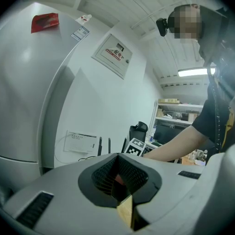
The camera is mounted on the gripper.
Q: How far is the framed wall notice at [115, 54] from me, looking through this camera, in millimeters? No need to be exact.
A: 705 mm
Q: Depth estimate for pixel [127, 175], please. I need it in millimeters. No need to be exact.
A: 73 mm
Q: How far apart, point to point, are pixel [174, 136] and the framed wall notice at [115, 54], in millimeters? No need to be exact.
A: 1775 mm
